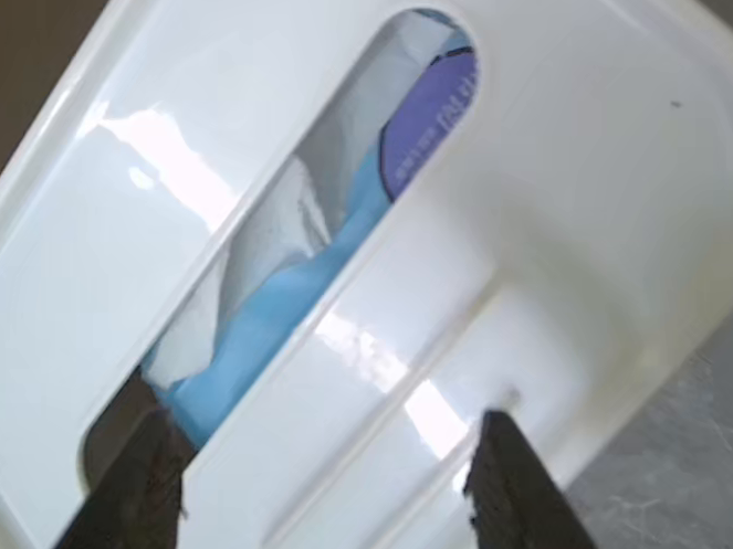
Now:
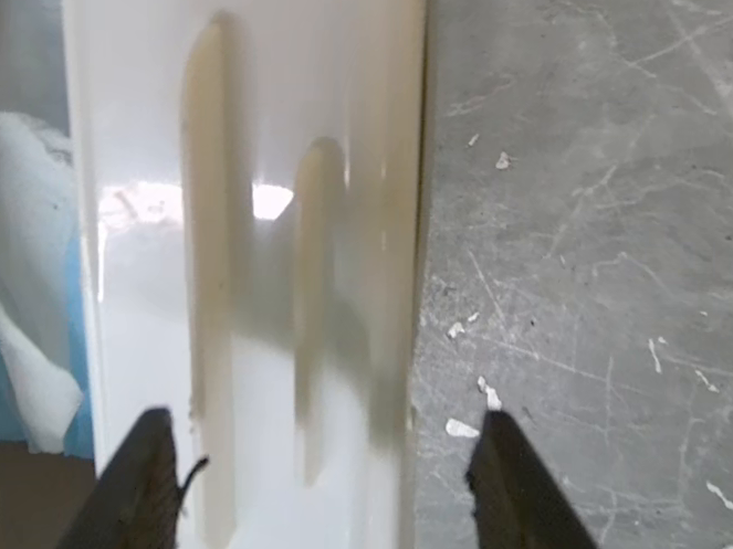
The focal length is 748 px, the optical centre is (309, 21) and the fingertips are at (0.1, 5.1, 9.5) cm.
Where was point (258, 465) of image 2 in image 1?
[325, 527]
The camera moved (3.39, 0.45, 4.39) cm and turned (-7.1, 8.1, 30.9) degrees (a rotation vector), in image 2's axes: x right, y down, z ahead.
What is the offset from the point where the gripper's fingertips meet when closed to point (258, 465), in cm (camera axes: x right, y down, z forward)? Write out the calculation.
In image 1: (325, 527)
Lens distortion: small, but non-square pixels can throw off triangulation
Depth by eye ≈ 12.6 cm
Right of the camera ≈ -0.9 cm
Down from the camera ≈ 7.0 cm
Offset = (right, down, depth) - fingertips = (-0.9, 7.0, 12.6) - (0.1, 5.1, 9.5) = (-1.0, 1.9, 3.1) cm
Would closing now pinch that exact spot? no
